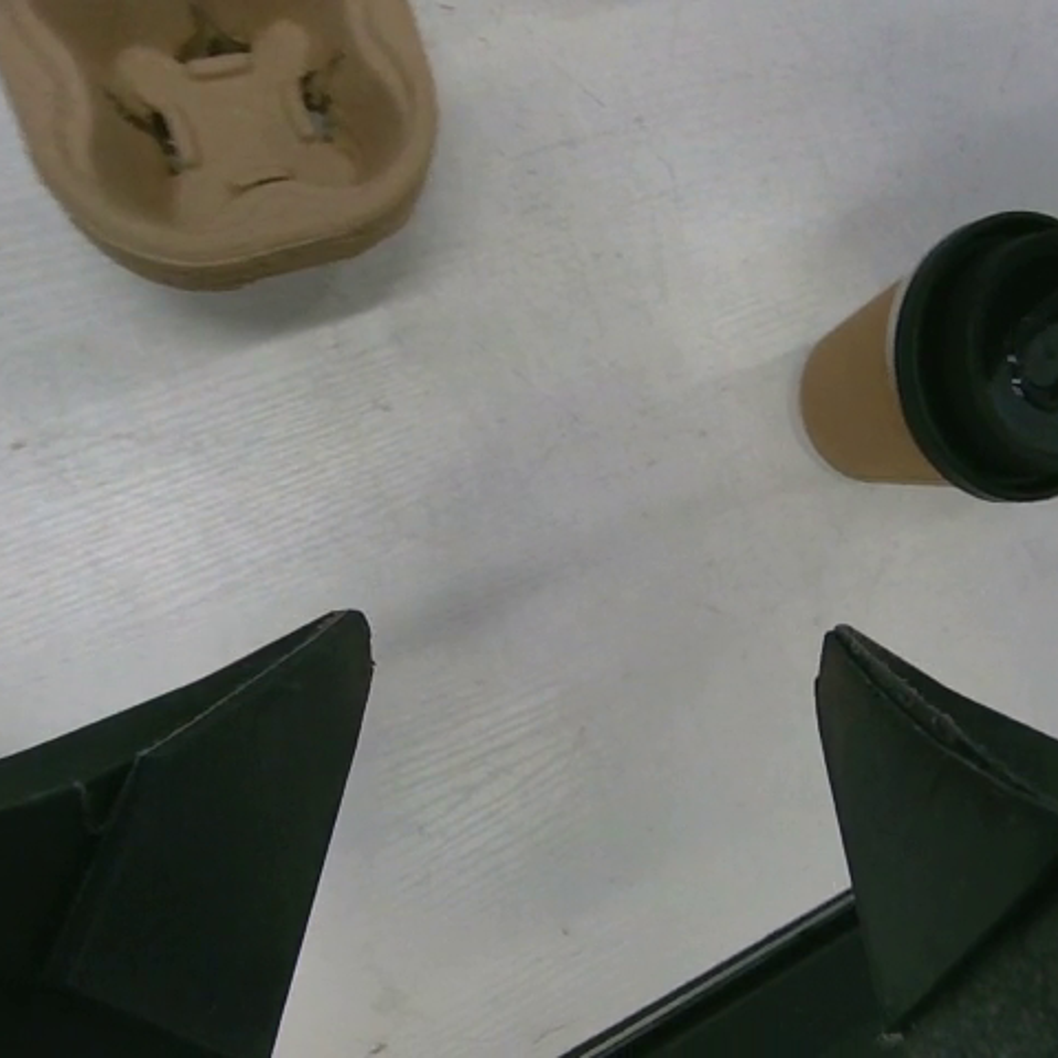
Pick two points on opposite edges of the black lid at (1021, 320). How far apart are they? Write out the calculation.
Real size ≈ 8.6 cm
Edge pixels: (1021, 214), (1021, 499)
Apparent size = 499 − 214 = 285 px
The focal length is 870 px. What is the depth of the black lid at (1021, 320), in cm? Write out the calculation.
Distance = focal length × real size ÷ apparent size = 870 × 8.6 ÷ 285 = 26.3 cm
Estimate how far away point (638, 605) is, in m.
0.33
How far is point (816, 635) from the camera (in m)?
0.35
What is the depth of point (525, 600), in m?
0.32
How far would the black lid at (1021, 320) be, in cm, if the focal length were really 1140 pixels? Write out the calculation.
Distance = focal length × real size ÷ apparent size = 1140 × 8.6 ÷ 285 = 34.4 cm
